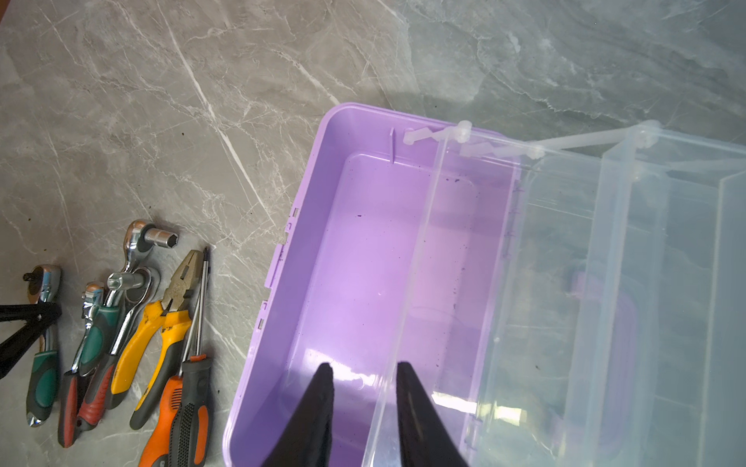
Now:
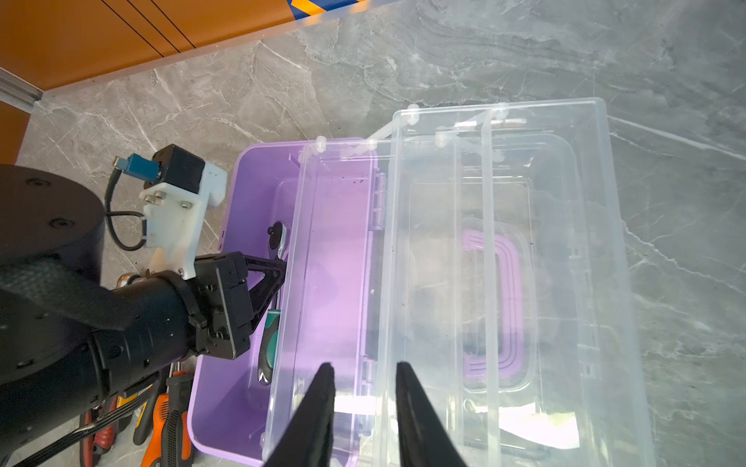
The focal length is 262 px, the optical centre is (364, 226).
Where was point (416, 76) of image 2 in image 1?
[543, 67]
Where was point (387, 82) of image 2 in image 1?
[505, 65]
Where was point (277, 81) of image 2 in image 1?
[363, 24]
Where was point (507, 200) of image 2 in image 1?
[631, 248]
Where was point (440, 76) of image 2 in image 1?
[574, 77]
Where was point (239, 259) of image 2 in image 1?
moved
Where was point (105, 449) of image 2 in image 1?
[91, 425]
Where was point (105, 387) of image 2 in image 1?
moved
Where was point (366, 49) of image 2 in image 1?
[485, 16]
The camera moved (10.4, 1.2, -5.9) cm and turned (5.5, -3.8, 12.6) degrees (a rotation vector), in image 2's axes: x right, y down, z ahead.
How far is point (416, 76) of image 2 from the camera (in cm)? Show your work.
Same point in image 1: (543, 67)
Lens distortion: small, but non-square pixels can throw off triangulation
Estimated depth ≈ 33.9 cm
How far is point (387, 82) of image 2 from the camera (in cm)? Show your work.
Same point in image 1: (505, 65)
Lens distortion: small, but non-square pixels can throw off triangulation
Estimated depth ≈ 34.7 cm
